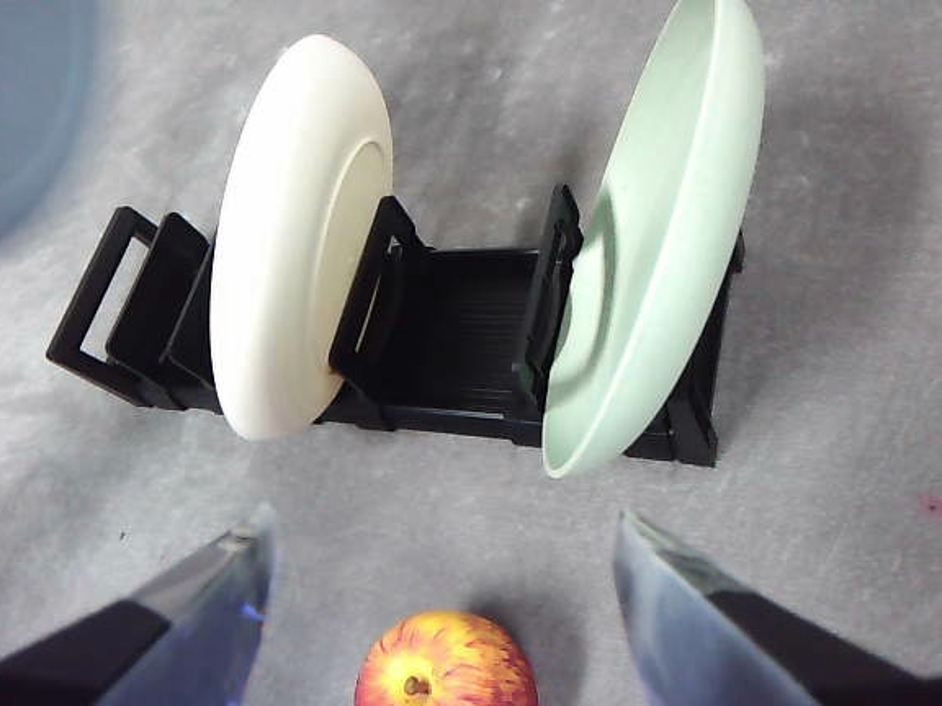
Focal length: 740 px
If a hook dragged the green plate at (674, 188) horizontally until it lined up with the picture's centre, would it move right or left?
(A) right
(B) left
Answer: B
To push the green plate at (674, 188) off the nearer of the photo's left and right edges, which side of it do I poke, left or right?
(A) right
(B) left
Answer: B
